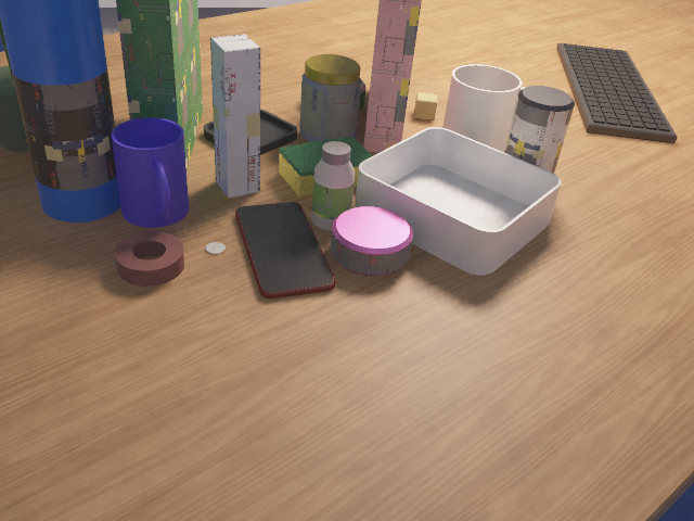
Work out how far the phone at column 283, row 251 is from the cube at column 425, row 106.
a: 9 in
b: 16 in
c: 44 in
d: 26 in
b: 16 in
Out of the can at column 539, row 126 and the cube at column 425, row 106, which is closer in?
a: the cube
b: the can
b: the can
Camera distance of the bottle at column 332, row 185?
a: 29 in
b: 44 in
a: 29 in
Compute the depth of the phone at column 283, row 251 in camera coordinates.
a: 97 in
b: 52 in
c: 28 in
d: 15 in
c: 28 in
From where the camera sits, does point column 48, row 342 lie nearer than point column 495, row 166?
a: No
b: Yes
b: Yes
